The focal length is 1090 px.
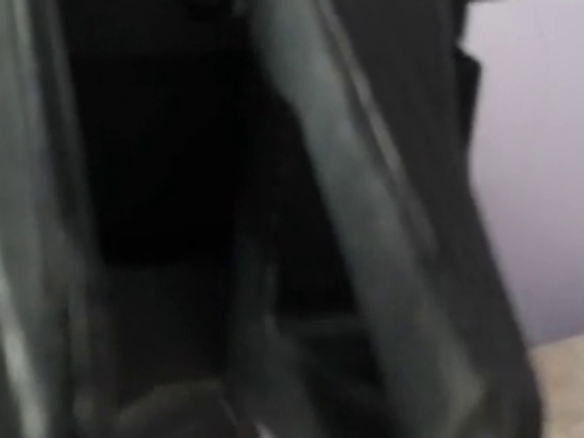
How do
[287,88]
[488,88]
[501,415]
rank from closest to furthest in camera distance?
[501,415], [287,88], [488,88]

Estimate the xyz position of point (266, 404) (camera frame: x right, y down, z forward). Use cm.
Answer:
(-0.3, 2.3, 13.6)

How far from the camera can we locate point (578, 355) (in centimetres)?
66.0

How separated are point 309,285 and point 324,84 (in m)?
0.030

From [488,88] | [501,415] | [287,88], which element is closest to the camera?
[501,415]

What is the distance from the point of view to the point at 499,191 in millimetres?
696

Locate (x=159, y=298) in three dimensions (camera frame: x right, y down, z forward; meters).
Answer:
(-0.017, 0.010, 0.141)

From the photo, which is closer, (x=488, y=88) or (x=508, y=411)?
(x=508, y=411)

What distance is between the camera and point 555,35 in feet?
2.160

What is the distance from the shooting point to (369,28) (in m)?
0.111

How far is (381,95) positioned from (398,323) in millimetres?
23

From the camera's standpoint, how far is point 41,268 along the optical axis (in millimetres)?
77

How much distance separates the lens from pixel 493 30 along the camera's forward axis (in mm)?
659

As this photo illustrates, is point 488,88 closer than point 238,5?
No

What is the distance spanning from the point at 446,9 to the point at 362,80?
1.8 centimetres

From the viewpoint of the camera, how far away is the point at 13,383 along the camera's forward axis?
72 millimetres

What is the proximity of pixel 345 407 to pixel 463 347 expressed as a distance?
3.3cm

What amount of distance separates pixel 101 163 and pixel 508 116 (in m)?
0.569

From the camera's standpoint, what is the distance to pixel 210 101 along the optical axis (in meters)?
0.137

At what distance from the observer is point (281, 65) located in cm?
12.4

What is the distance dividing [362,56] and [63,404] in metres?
0.053

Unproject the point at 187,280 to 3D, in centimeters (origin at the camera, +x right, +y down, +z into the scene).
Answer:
(-1.4, 0.8, 14.2)

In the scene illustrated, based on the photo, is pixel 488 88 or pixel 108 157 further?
pixel 488 88
